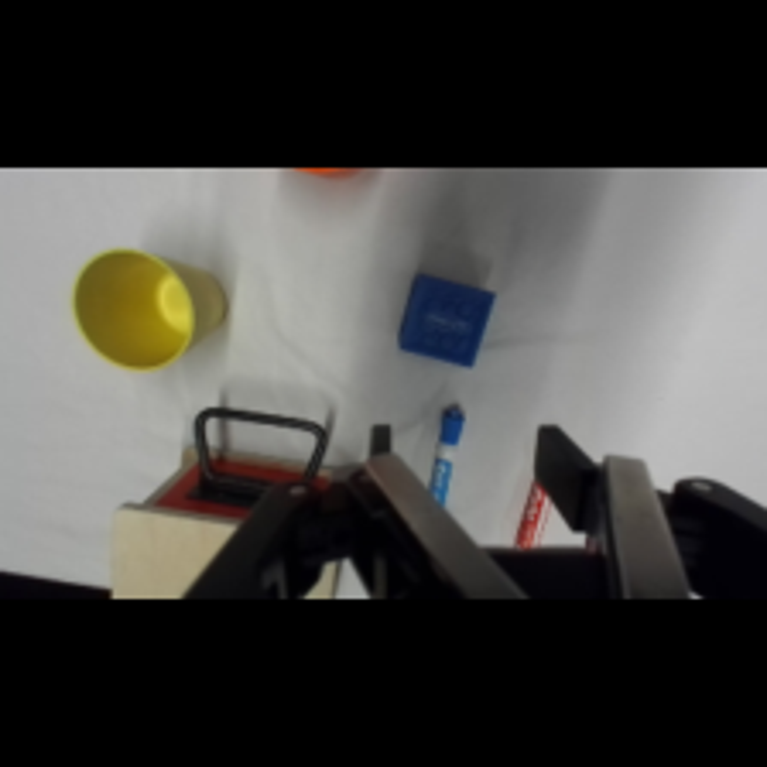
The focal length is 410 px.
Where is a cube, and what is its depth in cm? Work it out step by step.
Location: (446, 320)
Edge pixels: (404, 309), (483, 331)
Size in pixels = √((483 − 404)² + (331 − 309)²) = 82 px
Physical size ≈ 5.7 cm
Distance from the camera = focal length × physical size / size in pixels = 410 × 5.7 / 82 = 28.5 cm
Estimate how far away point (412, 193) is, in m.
0.312
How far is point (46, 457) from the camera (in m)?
0.382
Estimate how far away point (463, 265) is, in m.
0.324
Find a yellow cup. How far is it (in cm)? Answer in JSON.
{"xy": [142, 309], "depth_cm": 32.1}
